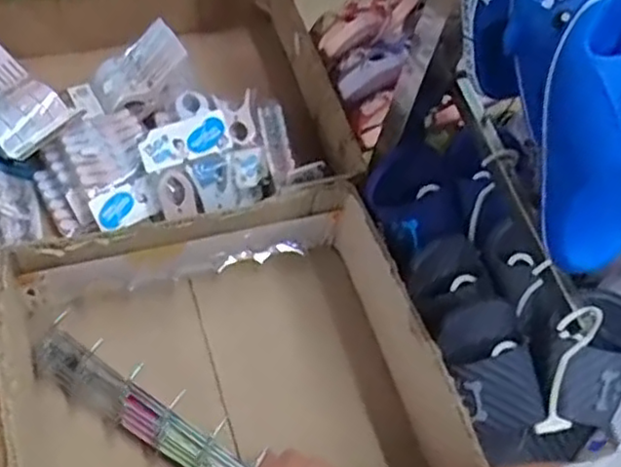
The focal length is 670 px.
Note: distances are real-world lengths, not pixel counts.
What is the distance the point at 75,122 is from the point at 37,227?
6.24 inches

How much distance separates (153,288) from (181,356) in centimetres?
9.4

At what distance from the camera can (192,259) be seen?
86.8 centimetres

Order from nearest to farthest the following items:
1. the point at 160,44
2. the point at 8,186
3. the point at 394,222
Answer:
the point at 394,222 < the point at 8,186 < the point at 160,44

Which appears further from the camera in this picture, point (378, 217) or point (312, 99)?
point (312, 99)

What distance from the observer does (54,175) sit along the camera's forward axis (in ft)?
2.94

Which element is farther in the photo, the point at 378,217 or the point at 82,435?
the point at 378,217

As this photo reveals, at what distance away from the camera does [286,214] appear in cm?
80.8

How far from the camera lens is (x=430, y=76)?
2.568 feet

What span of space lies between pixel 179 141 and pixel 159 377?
29.9 centimetres

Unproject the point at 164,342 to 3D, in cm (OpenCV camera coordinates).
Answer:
(-18.4, 13.7, 82.2)

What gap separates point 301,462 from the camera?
671mm

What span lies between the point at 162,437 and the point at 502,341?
15.05 inches

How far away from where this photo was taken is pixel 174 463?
0.72m

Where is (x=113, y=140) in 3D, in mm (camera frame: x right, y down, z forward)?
(-268, -126, 899)

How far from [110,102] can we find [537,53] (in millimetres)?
645

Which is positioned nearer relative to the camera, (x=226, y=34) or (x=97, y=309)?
(x=97, y=309)

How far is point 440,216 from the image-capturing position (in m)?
0.81

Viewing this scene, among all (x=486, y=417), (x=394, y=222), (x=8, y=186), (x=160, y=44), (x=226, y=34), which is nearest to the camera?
(x=486, y=417)

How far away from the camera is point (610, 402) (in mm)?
739

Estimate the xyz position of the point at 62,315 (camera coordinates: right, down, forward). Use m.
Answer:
(-0.303, 0.099, 0.787)

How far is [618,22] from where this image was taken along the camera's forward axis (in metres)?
0.47

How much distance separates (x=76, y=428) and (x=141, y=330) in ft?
0.48
